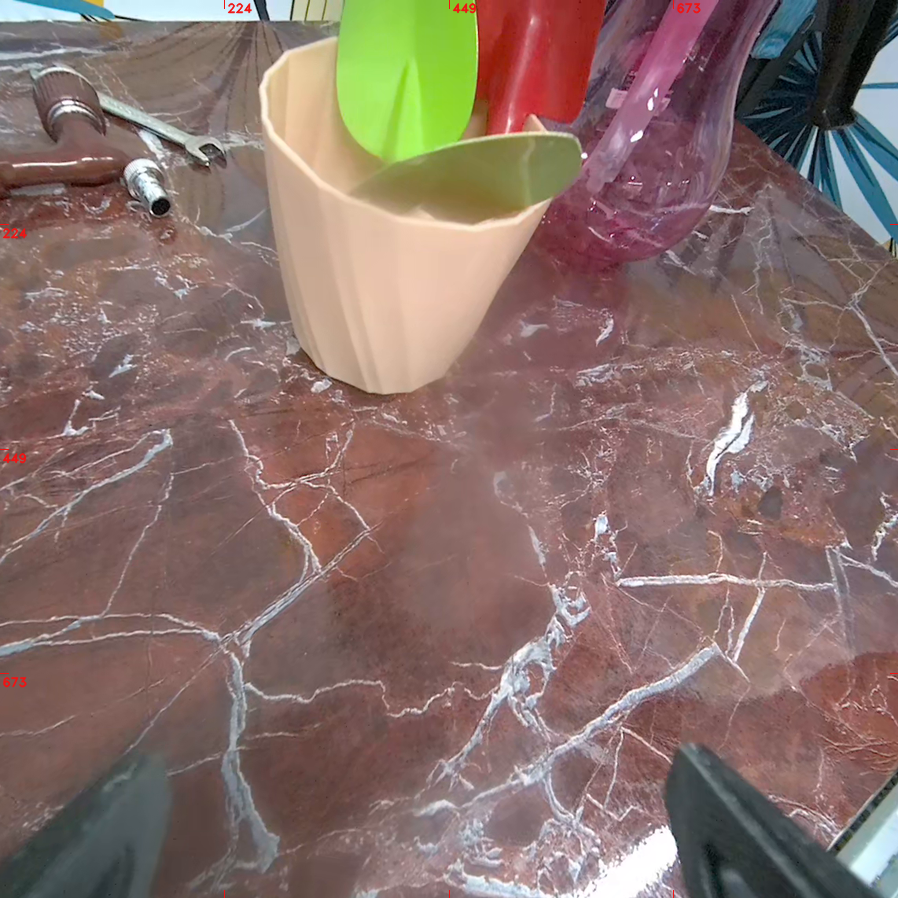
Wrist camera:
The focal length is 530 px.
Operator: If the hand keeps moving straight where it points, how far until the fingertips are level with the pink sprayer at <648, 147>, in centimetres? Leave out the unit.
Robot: 36.1
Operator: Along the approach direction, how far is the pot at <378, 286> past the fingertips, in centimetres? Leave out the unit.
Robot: 18.0
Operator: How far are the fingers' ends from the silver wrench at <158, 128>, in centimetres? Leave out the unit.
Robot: 44.7
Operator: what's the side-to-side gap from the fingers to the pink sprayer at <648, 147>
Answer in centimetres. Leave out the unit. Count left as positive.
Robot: -16.4
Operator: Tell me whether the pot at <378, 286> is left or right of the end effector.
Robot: left
